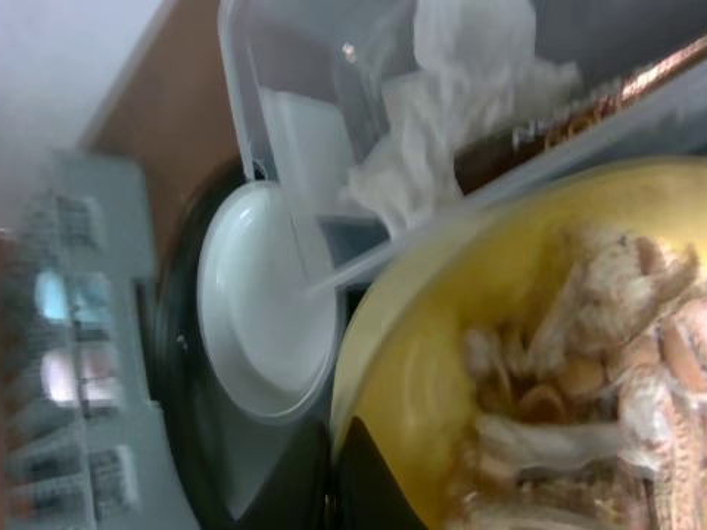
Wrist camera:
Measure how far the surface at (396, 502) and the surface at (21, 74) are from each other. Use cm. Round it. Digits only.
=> 77
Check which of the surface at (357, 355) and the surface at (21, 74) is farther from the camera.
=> surface at (21, 74)
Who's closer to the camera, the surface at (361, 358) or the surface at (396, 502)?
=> surface at (396, 502)
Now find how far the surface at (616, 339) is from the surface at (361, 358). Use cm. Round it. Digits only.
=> 6
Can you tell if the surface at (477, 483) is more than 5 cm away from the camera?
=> yes
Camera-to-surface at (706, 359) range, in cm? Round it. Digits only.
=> 11
